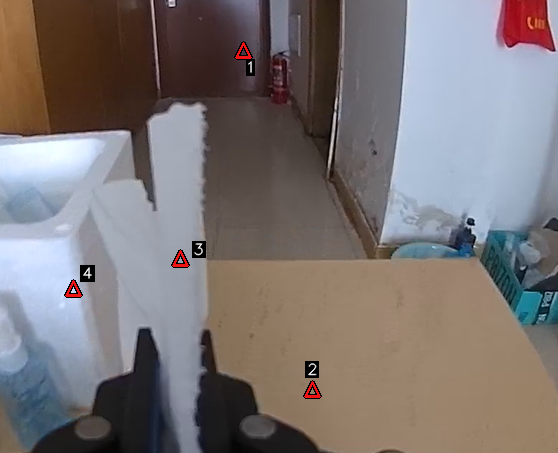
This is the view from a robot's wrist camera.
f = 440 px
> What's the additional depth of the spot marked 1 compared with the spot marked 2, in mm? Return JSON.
{"result_mm": 3400}
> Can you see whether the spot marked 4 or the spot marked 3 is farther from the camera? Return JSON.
{"result": "spot marked 4"}
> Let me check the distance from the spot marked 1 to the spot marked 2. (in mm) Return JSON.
{"result_mm": 3814}
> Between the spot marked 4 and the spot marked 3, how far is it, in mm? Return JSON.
{"result_mm": 169}
